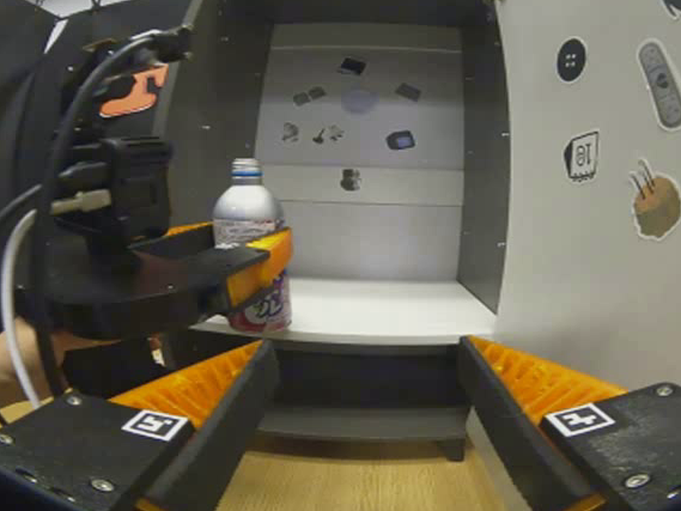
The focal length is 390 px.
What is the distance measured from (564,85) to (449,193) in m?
0.416

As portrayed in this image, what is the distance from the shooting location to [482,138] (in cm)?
51.3

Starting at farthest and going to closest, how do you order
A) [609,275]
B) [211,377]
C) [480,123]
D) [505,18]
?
[480,123] > [505,18] > [609,275] > [211,377]

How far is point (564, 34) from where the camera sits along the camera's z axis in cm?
21.5

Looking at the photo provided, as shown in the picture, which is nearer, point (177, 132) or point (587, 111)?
point (587, 111)

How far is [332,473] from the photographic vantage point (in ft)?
1.554

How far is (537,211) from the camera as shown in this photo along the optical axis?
30.3 centimetres

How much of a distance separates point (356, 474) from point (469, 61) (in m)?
0.773

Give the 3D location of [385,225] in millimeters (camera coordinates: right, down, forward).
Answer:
(80, -59, 664)

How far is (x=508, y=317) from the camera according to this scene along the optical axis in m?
0.361

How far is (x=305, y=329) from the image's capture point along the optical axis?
0.408 meters

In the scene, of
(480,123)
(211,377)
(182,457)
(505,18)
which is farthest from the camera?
(480,123)

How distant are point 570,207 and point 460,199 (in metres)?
0.409

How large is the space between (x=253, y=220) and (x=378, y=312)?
0.219 metres

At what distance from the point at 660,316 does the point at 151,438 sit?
0.221 m

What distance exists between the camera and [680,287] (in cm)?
13.0

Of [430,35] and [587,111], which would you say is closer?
[587,111]

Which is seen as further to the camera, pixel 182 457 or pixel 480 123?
pixel 480 123

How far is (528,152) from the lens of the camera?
315 mm

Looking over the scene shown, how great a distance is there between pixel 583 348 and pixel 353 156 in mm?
536

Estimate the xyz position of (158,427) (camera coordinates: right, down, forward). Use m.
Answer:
(-0.046, 0.051, 0.080)

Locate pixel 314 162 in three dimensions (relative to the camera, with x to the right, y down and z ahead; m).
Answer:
(-0.048, -0.188, 0.661)

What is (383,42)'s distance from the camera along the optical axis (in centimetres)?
62.7
